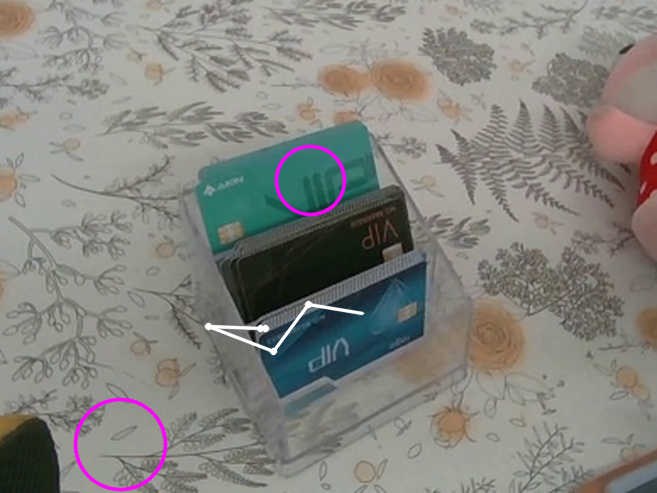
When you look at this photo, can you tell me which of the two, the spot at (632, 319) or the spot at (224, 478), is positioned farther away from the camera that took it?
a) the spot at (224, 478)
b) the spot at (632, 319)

b

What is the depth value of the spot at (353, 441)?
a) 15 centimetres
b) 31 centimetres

b

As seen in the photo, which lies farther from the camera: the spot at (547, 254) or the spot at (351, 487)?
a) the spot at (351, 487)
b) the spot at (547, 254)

b

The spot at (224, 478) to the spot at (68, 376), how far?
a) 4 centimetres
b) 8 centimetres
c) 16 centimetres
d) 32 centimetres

b

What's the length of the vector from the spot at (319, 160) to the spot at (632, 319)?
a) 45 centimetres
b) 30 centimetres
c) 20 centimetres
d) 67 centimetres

c

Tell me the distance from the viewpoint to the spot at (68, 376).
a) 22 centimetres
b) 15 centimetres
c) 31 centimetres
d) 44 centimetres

c

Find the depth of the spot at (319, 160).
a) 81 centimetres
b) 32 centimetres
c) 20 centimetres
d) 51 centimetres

b

